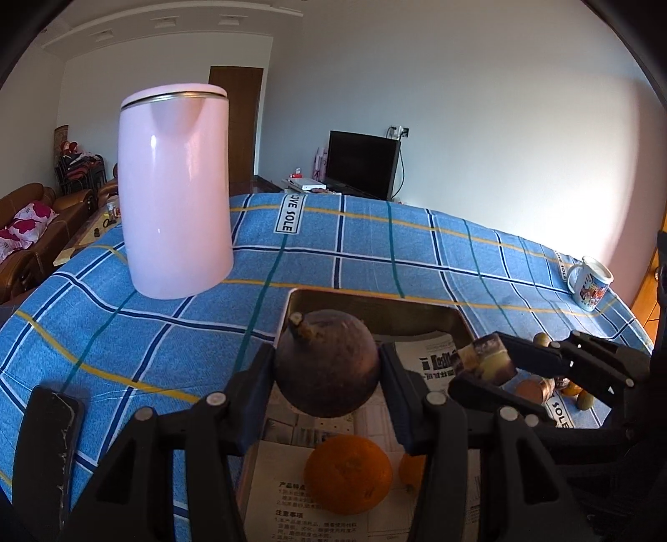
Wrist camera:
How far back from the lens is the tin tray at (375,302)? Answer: Approximately 8.2 inches.
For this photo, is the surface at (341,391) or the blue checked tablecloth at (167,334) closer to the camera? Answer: It looks like the surface at (341,391) is nearer.
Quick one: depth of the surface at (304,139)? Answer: The surface at (304,139) sits about 102.1 inches away.
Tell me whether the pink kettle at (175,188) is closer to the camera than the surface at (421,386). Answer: no
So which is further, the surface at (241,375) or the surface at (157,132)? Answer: The surface at (157,132), by depth.
